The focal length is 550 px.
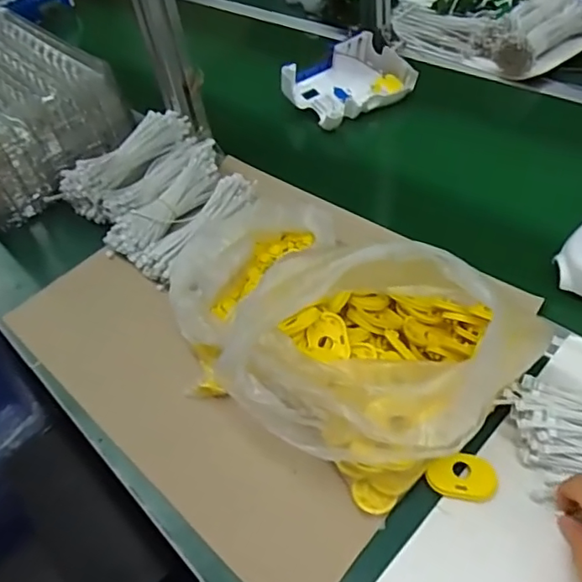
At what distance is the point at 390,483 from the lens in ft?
1.504

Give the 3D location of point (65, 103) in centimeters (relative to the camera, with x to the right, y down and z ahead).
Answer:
(-31.0, -25.8, 73.9)

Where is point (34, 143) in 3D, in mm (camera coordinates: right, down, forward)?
(-346, -200, 728)

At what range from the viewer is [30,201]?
30.89 inches

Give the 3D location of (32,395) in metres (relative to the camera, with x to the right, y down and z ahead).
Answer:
(-0.498, 0.198, 1.078)

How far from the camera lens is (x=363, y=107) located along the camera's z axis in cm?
84.3

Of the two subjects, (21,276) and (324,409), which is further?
(21,276)

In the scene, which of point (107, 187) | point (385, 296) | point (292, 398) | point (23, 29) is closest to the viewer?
point (292, 398)

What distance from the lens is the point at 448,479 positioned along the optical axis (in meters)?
0.462

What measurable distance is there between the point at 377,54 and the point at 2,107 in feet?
1.993

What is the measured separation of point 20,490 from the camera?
1.036 meters

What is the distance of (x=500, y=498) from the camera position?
1.487 feet

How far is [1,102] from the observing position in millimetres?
822

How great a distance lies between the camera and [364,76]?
0.929m

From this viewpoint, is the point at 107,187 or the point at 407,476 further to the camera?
the point at 107,187

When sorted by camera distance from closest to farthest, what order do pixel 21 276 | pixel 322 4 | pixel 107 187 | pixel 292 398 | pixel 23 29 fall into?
1. pixel 292 398
2. pixel 107 187
3. pixel 21 276
4. pixel 23 29
5. pixel 322 4

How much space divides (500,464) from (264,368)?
0.691 ft

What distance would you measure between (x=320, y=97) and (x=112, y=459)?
0.629m

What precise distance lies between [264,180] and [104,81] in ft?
0.976

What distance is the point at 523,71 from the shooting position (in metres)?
0.848

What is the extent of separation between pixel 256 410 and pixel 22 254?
1.766ft

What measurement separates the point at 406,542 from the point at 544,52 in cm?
77.3
